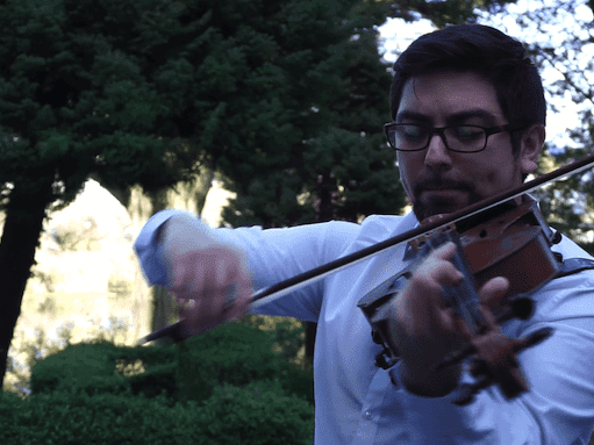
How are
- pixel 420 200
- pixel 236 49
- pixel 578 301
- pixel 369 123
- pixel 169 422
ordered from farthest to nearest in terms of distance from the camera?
1. pixel 369 123
2. pixel 236 49
3. pixel 169 422
4. pixel 420 200
5. pixel 578 301

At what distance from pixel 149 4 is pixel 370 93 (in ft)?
14.3

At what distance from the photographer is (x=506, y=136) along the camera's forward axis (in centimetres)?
170

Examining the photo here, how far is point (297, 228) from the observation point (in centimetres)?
211

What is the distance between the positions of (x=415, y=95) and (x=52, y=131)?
266 inches

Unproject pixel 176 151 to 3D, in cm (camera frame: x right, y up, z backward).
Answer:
(-147, 86, -868)

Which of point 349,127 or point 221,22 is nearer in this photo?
point 221,22

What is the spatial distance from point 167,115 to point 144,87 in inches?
19.2

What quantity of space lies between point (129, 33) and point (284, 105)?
6.76 ft

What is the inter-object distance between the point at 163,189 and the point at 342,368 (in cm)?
800

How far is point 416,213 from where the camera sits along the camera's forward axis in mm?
1786

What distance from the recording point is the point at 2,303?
909cm

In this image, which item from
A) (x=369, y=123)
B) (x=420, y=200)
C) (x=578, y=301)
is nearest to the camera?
(x=578, y=301)

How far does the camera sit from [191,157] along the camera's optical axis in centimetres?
905

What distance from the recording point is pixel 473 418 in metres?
1.27

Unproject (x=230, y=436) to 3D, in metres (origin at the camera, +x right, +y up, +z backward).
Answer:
(-0.63, -2.04, -6.78)

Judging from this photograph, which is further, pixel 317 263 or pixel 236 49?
pixel 236 49

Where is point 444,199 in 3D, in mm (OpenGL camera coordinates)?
(356, 56, -1707)

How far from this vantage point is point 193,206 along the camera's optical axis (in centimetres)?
1021

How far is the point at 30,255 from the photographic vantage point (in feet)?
30.2

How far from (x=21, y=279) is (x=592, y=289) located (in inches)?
346

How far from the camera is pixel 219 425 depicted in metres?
6.79

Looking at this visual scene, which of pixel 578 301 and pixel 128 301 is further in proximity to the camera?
pixel 128 301
